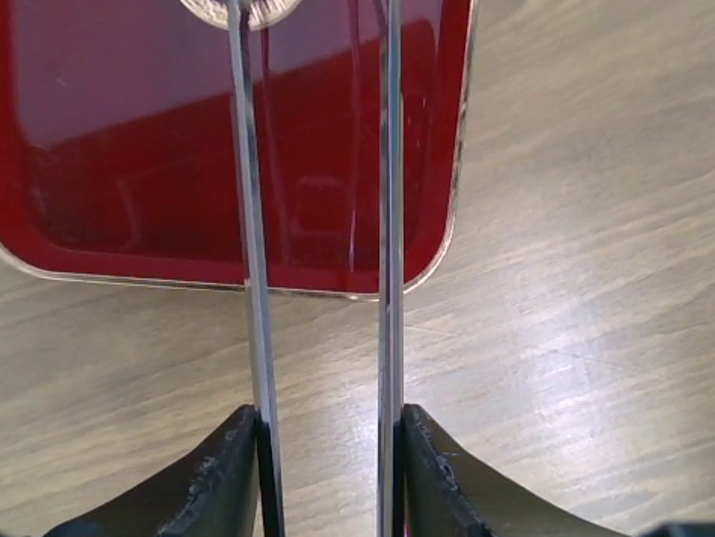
Query: What side-to-side motion aligns the claw with the red tray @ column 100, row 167? (Unit: centimeters) Leave out the unit. Positive means right.
Result: -8.4
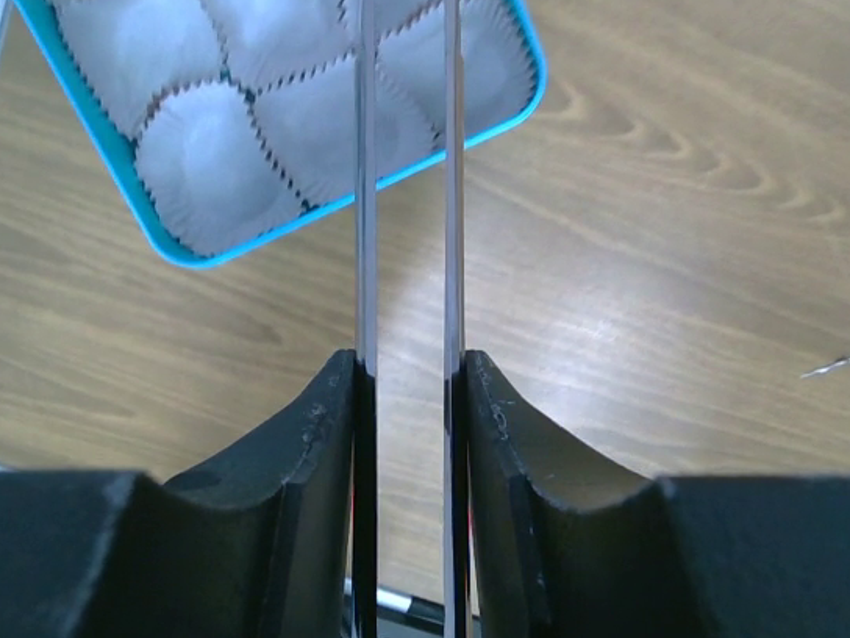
Query: What side-to-side motion aligns the claw with the teal box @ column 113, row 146? (Unit: centimeters) Leave out the unit. Use signs: + is right.
Result: -13.0
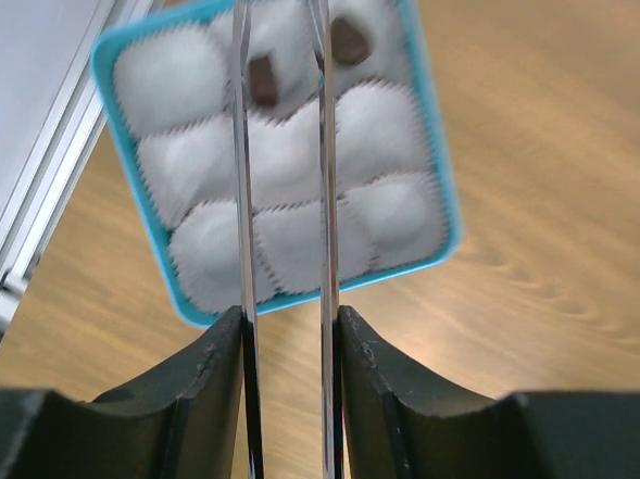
Query: What side-to-side motion aligns the claw with the dark chocolate @ column 349, row 42? (Unit: centimeters) Leave out the unit. Positive means right.
Result: +3.7
